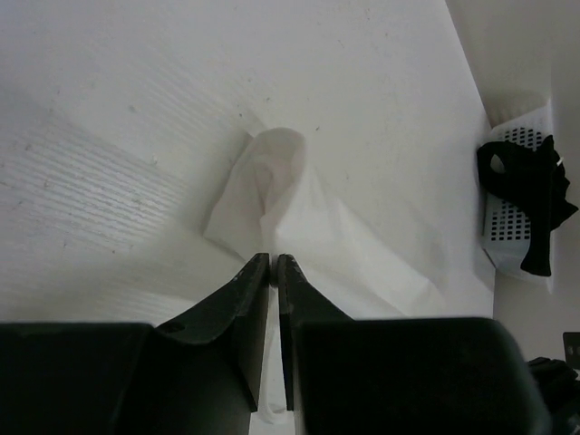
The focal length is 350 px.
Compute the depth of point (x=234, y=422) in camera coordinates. It's about 8.0 centimeters away.
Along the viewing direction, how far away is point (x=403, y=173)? It's roughly 39.3 centimeters from the lens.
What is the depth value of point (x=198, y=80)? 18.7 centimeters from the camera.
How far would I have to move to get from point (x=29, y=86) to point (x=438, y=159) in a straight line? 47.2 centimeters or so.
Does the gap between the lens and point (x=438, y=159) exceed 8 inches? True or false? True
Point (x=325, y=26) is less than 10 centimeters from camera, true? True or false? False
